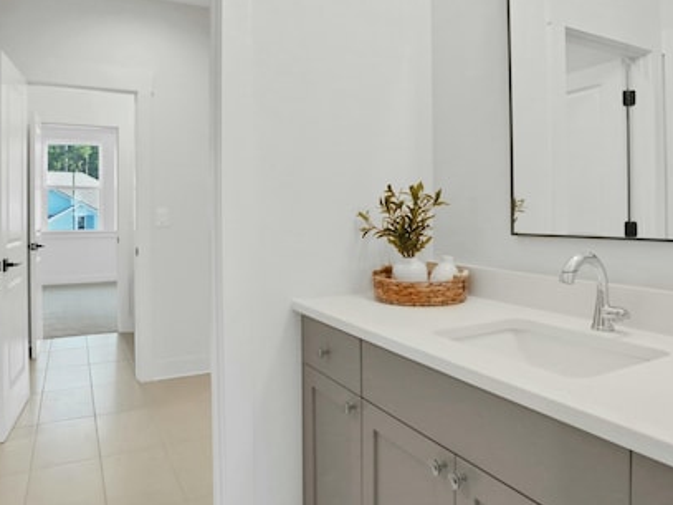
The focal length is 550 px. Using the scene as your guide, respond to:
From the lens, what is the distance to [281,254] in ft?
5.88

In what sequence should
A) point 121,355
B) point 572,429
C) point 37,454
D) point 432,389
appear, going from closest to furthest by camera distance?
point 572,429 → point 432,389 → point 37,454 → point 121,355

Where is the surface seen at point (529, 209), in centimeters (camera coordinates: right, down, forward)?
(61, -14, 167)

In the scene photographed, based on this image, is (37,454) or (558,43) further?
(37,454)

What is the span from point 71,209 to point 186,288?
5530 mm

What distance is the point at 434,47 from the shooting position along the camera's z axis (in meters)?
2.01

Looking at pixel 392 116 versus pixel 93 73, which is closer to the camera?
pixel 392 116

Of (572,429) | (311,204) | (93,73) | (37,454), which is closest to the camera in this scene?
(572,429)

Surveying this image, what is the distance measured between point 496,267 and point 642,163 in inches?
23.5

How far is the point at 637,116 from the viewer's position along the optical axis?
1.33m

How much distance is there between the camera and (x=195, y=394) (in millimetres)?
3579

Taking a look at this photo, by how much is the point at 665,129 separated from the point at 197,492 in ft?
7.10

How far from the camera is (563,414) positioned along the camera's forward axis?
836 mm

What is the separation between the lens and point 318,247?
6.05ft

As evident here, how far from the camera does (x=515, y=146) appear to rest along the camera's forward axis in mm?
1697

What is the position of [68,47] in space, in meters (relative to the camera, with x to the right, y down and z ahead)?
(-1.70, -1.32, 3.54)

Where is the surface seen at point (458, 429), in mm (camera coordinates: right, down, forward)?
(246, 350, 1107)

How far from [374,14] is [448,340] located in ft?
4.01

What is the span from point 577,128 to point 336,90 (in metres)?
0.79

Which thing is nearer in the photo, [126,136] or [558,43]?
[558,43]

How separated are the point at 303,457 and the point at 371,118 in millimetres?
1160

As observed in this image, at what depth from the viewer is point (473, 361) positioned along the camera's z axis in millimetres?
1062

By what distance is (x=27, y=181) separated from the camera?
403 centimetres
